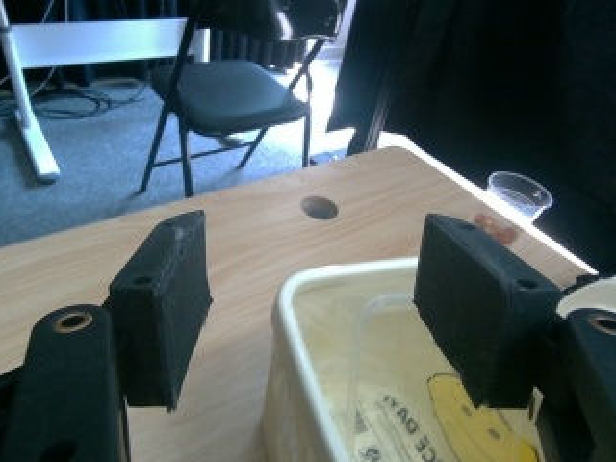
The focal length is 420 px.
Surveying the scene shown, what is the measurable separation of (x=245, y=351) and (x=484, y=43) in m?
1.255

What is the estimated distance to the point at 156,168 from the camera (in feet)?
5.145

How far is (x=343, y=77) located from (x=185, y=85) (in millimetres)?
588

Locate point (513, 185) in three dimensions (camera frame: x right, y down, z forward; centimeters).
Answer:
(25.6, -5.7, 54.4)

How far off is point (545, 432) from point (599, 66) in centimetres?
121.6

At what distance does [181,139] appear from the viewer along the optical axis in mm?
1064

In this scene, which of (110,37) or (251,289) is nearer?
(251,289)

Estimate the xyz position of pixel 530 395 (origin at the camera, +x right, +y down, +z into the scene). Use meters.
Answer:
(0.041, 0.030, 0.080)

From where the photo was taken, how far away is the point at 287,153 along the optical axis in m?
1.844

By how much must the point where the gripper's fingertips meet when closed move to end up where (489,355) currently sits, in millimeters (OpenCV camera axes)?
(32, 15, -35)

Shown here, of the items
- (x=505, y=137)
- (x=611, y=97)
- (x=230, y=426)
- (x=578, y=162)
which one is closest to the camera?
(x=230, y=426)

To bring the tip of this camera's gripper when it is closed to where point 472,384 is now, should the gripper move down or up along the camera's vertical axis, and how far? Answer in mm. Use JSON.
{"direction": "down", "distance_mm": 22}

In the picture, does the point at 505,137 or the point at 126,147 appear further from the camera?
the point at 126,147

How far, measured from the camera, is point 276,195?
550mm

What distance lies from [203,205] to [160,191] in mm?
1048

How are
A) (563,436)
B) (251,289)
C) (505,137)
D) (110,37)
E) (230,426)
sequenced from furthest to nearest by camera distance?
(110,37), (505,137), (251,289), (230,426), (563,436)

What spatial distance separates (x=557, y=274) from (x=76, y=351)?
58.8 centimetres

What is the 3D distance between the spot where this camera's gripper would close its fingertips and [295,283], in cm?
12.9

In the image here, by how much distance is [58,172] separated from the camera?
4.621 ft

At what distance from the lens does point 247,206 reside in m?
0.520

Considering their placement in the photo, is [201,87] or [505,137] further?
[505,137]

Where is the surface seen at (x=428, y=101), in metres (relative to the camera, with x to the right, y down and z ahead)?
(0.418, -0.456, 1.499)

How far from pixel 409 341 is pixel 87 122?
5.972ft

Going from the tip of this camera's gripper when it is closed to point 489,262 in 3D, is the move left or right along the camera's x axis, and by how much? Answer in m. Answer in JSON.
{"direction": "right", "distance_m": 0.034}

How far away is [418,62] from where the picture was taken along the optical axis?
1440mm

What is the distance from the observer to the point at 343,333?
28.6 cm

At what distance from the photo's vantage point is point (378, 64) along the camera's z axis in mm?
1447
